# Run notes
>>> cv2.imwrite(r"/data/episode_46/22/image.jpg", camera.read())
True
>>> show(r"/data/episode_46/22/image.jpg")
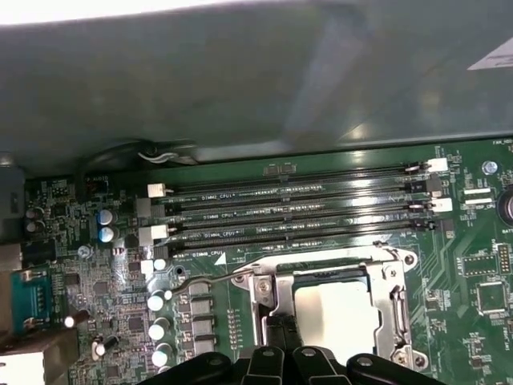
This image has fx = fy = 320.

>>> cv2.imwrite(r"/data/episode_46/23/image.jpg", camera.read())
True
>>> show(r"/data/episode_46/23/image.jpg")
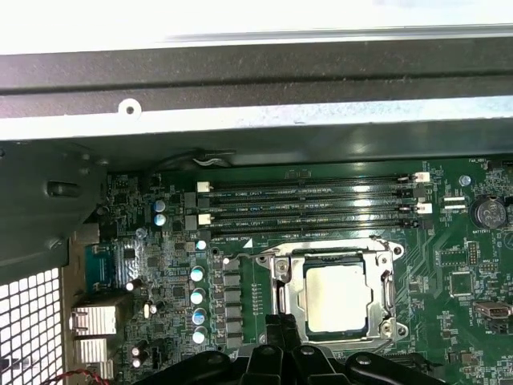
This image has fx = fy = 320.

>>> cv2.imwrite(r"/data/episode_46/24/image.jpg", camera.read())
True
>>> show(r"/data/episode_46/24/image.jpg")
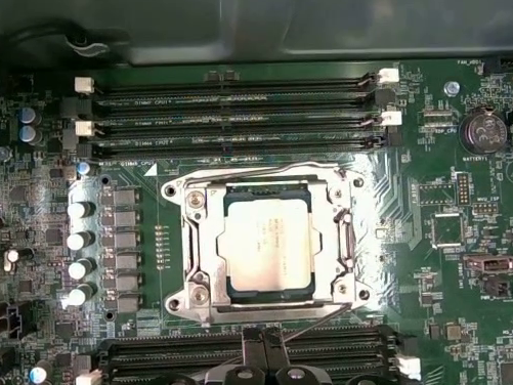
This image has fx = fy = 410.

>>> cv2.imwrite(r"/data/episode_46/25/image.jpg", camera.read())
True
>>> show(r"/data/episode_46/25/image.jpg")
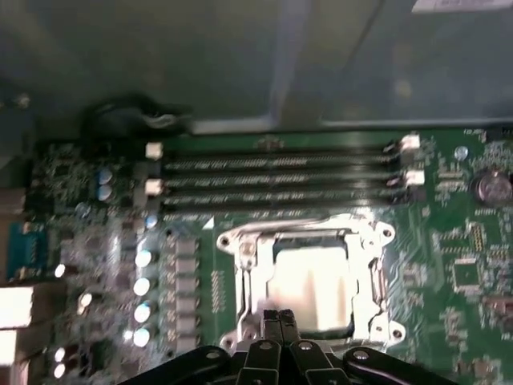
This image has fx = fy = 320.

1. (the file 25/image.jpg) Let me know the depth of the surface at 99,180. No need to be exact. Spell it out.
One hundred seventy-nine millimetres.
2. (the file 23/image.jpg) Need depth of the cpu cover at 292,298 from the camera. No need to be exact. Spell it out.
Two hundred eleven millimetres.
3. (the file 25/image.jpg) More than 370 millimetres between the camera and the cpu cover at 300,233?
No.
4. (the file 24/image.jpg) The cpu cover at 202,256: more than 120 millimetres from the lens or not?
Yes.
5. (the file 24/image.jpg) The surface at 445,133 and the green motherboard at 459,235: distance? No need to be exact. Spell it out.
Fifty-two millimetres.
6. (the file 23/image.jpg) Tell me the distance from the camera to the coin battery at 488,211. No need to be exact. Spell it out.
Two hundred seventeen millimetres.
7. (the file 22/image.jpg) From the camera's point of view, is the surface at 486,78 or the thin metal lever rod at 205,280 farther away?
The thin metal lever rod at 205,280.
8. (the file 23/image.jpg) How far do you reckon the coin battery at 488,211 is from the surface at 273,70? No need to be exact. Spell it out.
Two hundred twenty millimetres.
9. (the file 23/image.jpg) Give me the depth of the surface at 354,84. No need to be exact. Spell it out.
Seventy-one millimetres.
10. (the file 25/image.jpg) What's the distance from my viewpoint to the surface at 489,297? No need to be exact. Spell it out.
One hundred eighty-one millimetres.
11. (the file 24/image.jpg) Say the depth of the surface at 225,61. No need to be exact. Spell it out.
Two hundred four millimetres.
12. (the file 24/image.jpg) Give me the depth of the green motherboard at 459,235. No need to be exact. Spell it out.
Two hundred thirteen millimetres.
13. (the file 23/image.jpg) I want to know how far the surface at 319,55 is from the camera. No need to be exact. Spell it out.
Sixty-nine millimetres.
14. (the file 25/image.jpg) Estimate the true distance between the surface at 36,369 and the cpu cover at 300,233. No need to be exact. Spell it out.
One hundred fifty-five millimetres.
